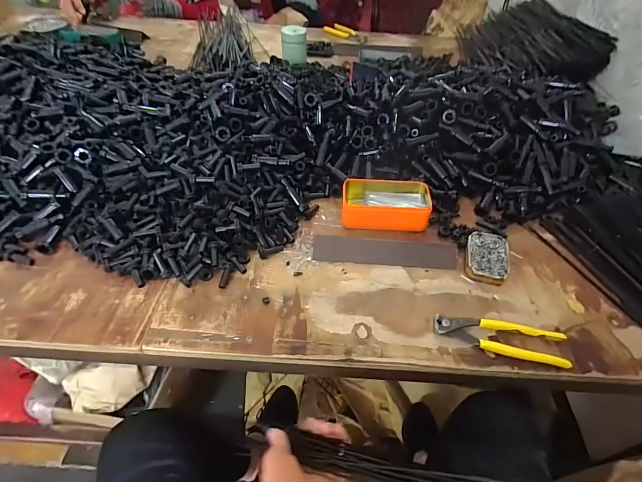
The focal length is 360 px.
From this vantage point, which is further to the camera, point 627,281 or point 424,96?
point 424,96

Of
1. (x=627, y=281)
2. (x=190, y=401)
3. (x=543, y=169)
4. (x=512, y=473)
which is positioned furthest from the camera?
(x=190, y=401)

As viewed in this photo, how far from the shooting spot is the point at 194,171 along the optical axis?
1.893ft

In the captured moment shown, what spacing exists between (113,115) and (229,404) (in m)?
0.850

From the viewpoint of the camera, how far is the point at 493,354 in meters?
0.453

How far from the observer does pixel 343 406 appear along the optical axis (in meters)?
1.072

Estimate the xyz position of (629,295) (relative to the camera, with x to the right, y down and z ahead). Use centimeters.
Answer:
(43.9, 7.7, 49.5)

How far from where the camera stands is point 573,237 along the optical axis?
1.862 feet

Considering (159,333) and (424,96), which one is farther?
(424,96)

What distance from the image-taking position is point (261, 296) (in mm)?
508

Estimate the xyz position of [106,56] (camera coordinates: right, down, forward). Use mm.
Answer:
(-513, -441, 881)

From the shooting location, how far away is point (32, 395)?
2.840ft

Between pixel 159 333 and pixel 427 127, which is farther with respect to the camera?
pixel 427 127

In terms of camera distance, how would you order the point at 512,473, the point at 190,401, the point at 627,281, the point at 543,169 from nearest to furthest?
the point at 512,473
the point at 627,281
the point at 543,169
the point at 190,401

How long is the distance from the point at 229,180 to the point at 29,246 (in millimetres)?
304

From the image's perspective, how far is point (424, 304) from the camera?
1.652 feet

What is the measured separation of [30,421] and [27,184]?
0.659 meters

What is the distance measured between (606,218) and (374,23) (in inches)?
40.12

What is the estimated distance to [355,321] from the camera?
48.4cm

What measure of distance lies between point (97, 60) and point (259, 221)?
2.069ft

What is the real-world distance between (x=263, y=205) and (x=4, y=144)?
1.605 ft

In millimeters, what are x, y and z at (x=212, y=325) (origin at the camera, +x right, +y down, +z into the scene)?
(-142, 112, 475)

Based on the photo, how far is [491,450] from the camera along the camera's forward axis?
1.498 feet
